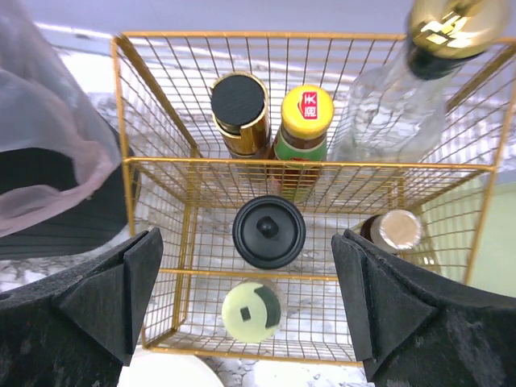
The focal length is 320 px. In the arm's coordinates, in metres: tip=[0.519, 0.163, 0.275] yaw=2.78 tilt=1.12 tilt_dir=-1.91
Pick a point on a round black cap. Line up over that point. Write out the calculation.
Round black cap: pixel (269, 229)
Spot straight below the gripper: (261, 253)
Error right in the picture ≈ 0.007 m
Error up in the picture ≈ 0.018 m
Picture right, in the arm's axes = (cos(yaw), sin(yaw)) = (cos(2.78), sin(2.78)) = (-0.935, 0.354)
Picture up, in the arm's axes = (-sin(yaw), cos(yaw)) = (-0.354, -0.935)
Move = error right × picture right + error up × picture up = 0.007 × (-0.935, 0.354) + 0.018 × (-0.354, -0.935) = (-0.013, -0.014) m
New position = tip + move = (0.519, 0.163) + (-0.013, -0.014) = (0.506, 0.149) m
Length of the move = √((-0.013)² + (-0.014)²) = 0.019 m
Lined up to begin with (within 0.02 m)? 0.019 < 0.02, so yes
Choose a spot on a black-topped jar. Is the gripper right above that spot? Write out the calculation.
Black-topped jar: pixel (239, 94)
Spot straight below the gripper: (261, 253)
Error right in the picture ≈ -0.010 m
Error up in the picture ≈ 0.104 m
Picture right, in the arm's axes = (cos(yaw), sin(yaw)) = (cos(2.78), sin(2.78)) = (-0.935, 0.354)
Picture up, in the arm's axes = (-sin(yaw), cos(yaw)) = (-0.354, -0.935)
Move = error right × picture right + error up × picture up = -0.010 × (-0.935, 0.354) + 0.104 × (-0.354, -0.935) = (-0.027, -0.101) m
New position = tip + move = (0.519, 0.163) + (-0.027, -0.101) = (0.492, 0.062) m
Length of the move = √((-0.027)² + (-0.101)²) = 0.105 m
Lined up (within 0.02 m)? 0.105 ≥ 0.02, so no
